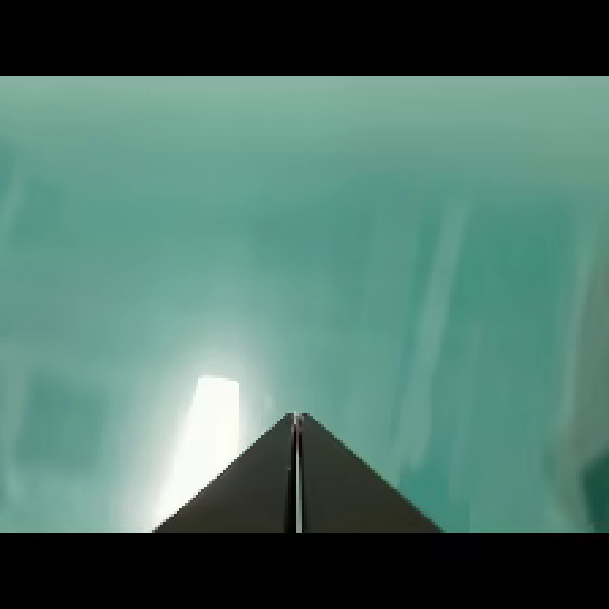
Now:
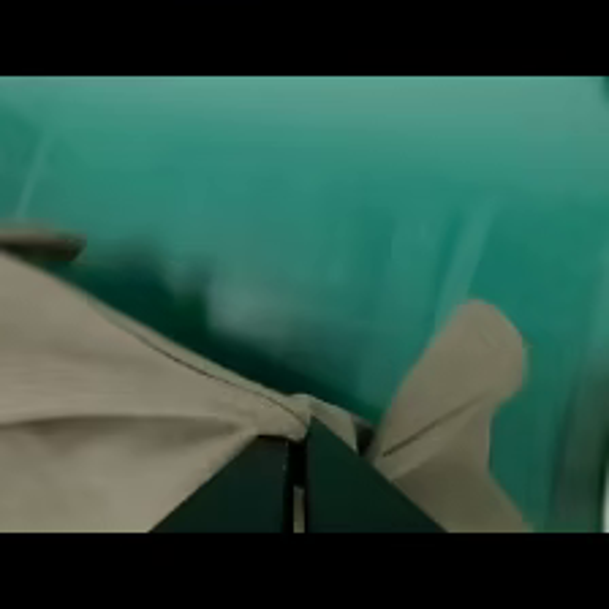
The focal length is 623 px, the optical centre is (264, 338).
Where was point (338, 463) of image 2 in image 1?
on the gripper
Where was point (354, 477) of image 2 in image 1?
on the gripper
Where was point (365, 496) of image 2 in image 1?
on the gripper
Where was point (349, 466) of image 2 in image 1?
on the gripper
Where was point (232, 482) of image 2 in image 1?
on the gripper
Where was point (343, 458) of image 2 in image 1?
on the gripper
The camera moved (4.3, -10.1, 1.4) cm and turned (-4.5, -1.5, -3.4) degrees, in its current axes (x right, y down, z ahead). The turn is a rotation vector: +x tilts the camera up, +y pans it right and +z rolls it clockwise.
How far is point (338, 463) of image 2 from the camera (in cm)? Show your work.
In image 1: it moves with the camera, so can't triangulate
Estimated depth ≈ 13.5 cm
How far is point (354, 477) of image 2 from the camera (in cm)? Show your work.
In image 1: it moves with the camera, so can't triangulate
Estimated depth ≈ 12.8 cm
